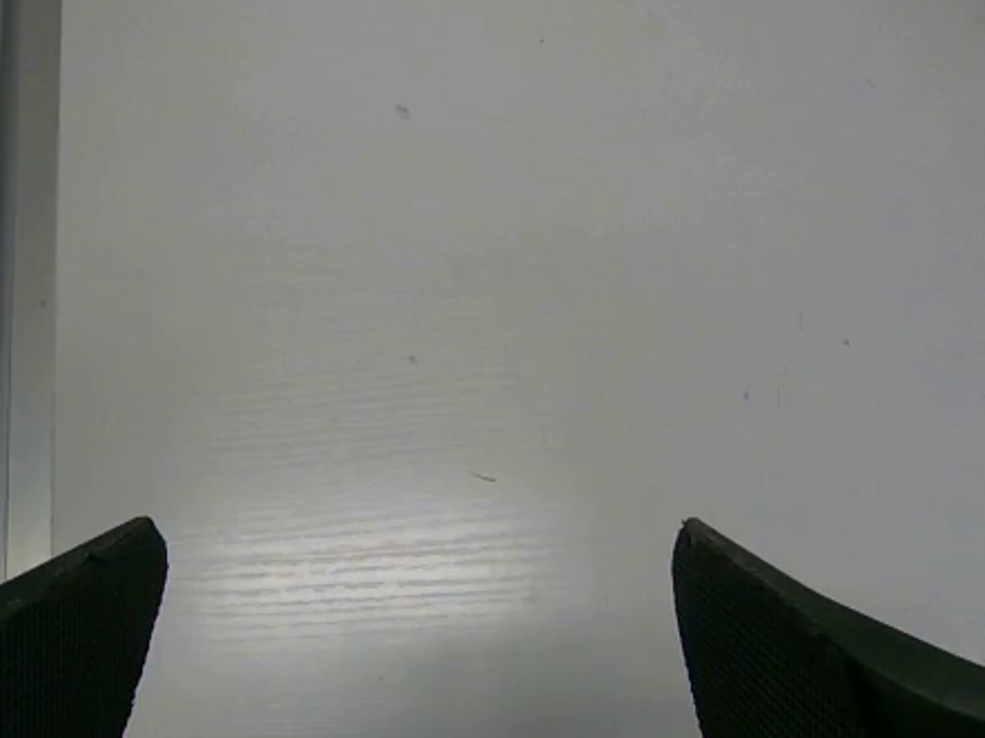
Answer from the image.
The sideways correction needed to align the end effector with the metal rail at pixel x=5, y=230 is 18.6 centimetres to the left.
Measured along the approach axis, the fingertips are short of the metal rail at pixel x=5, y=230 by 22.2 centimetres.
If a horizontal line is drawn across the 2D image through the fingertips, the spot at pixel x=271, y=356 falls above it.
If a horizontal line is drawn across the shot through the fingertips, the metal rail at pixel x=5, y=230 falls above it.
